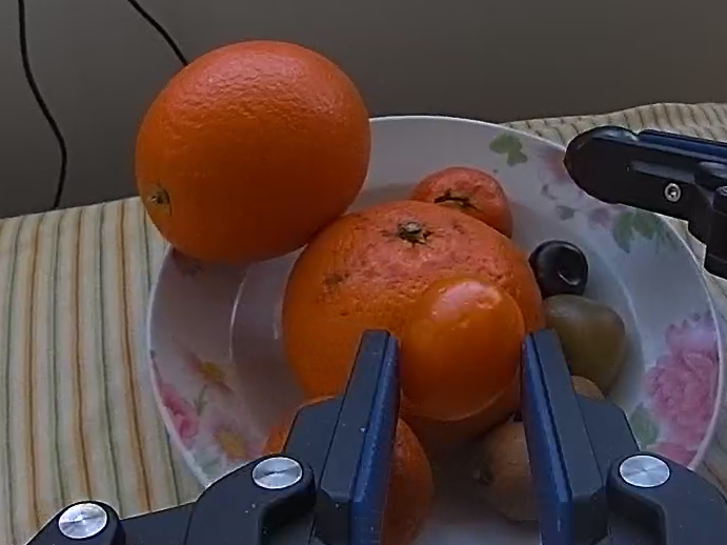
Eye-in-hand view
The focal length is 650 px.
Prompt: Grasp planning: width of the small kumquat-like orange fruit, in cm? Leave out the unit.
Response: 2.1

